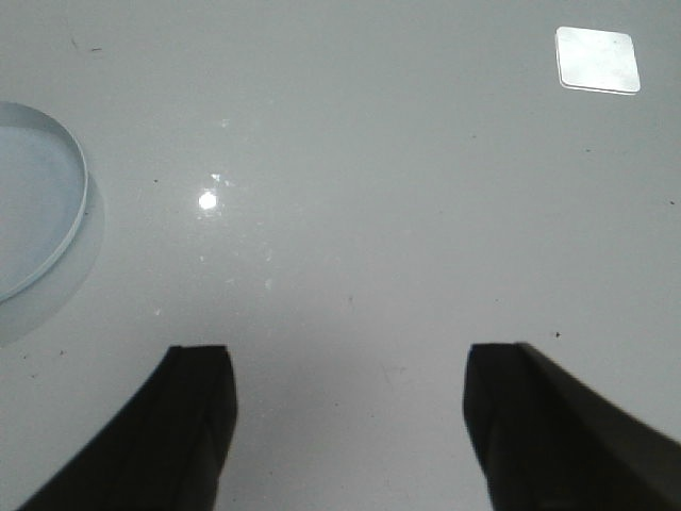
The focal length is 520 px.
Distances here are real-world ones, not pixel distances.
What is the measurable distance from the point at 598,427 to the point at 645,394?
34.3cm

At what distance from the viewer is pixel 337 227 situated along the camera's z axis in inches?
16.18

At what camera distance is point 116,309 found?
14.64 inches

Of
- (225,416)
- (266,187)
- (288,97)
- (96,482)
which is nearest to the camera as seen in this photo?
(96,482)

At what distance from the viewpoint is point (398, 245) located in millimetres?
407

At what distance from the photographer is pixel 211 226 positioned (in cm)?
40.5

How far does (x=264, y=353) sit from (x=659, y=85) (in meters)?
0.440

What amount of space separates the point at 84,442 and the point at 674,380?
1.307 ft

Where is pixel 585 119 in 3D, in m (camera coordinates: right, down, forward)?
(0.223, -0.111, 0.474)

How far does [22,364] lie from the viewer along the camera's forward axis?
1.153 feet

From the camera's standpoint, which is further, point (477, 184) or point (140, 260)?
point (477, 184)

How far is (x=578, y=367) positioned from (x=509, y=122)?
21.7 cm

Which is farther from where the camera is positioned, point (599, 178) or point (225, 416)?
point (599, 178)

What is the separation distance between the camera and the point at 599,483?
0.074 m

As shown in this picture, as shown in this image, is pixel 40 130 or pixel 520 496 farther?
pixel 40 130

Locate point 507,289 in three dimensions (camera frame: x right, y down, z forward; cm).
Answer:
(12.8, 3.4, 39.5)

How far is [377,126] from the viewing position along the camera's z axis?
1.502ft

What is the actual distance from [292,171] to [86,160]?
0.541ft

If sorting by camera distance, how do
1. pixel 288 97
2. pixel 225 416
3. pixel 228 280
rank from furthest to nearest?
pixel 288 97
pixel 228 280
pixel 225 416

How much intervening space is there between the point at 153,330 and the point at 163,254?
58 millimetres

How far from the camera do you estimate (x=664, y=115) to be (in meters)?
0.482

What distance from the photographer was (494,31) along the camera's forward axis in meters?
0.518

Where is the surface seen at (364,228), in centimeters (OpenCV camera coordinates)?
(2.2, -1.2, 41.2)
